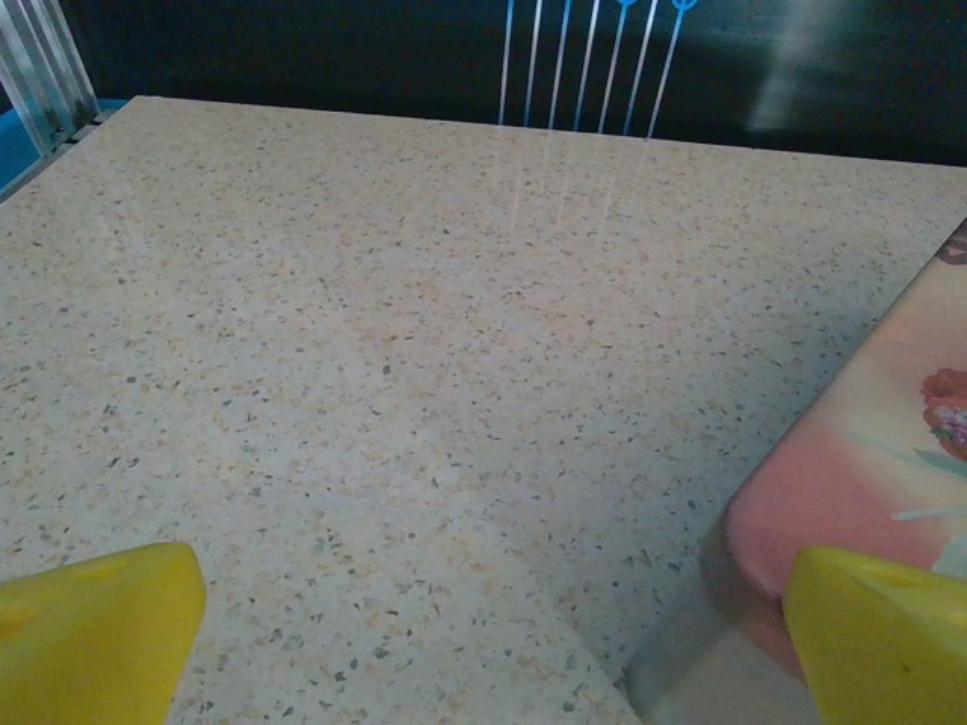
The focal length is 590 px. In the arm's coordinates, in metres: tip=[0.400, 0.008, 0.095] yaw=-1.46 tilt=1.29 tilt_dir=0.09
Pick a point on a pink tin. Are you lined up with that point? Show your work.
Pink tin: at (869, 438)
Spot straight below the gripper: below the picture
Error right in the picture: about 0.077 m
Error up in the picture: about 0.033 m
Picture right, in the arm's axes = (cos(yaw), sin(yaw)) = (cos(-1.46), sin(-1.46)) = (0.111, -0.994)
Picture up, in the arm's axes = (-sin(yaw), cos(yaw)) = (0.994, 0.111)
Move = error right * picture right + error up * picture up = 0.077 * (0.111, -0.994) + 0.033 * (0.994, 0.111) = (0.041, -0.073) m
Target = tip + move = (0.400, 0.008) + (0.041, -0.073) = (0.441, -0.065) m
Length of the move = sqrt(0.041^2 + (-0.073)^2) = 0.084 m
Lined up (within 0.02 m)? 0.084 >= 0.02, so no
